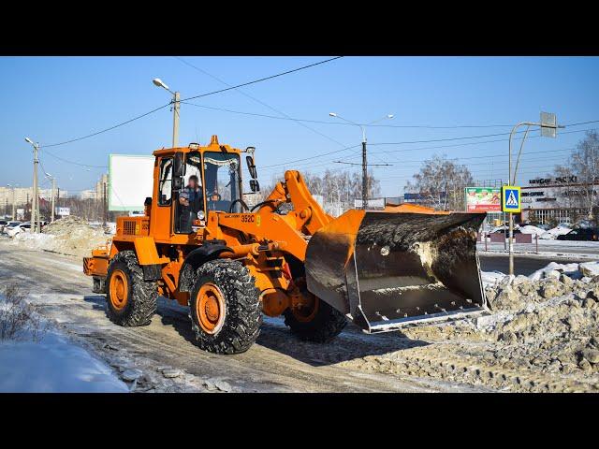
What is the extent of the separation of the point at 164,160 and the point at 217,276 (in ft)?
9.69

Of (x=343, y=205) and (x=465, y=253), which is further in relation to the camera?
(x=343, y=205)

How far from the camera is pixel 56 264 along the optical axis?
72.7ft

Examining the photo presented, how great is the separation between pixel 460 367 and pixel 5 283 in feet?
44.5

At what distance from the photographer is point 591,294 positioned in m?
8.56

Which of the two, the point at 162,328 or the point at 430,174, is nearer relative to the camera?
the point at 162,328

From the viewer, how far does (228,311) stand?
23.5 ft

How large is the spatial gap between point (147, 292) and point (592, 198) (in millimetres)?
56756

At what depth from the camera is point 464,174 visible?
70.2m

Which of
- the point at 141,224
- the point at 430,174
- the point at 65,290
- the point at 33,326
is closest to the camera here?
the point at 33,326

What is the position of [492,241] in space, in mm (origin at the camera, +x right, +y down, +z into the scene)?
(15763, 1412, 44500)

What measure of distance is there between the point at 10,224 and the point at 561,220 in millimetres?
64902

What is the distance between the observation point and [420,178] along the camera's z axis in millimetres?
64812

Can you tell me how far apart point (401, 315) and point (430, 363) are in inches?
36.2

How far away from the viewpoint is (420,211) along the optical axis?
22.6ft

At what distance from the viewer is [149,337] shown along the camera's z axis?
868 cm

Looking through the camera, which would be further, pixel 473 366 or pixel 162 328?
pixel 162 328

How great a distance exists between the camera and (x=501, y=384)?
241 inches

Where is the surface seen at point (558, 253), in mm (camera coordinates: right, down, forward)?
(14251, 1624, 30047)

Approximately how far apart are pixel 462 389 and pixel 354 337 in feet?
9.34

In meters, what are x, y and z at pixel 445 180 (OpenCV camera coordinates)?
(16.92, -5.17, 63.44)

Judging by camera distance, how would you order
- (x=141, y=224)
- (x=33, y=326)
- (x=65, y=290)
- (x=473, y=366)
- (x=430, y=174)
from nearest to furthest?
(x=473, y=366) < (x=33, y=326) < (x=141, y=224) < (x=65, y=290) < (x=430, y=174)

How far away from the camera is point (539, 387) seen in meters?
5.93
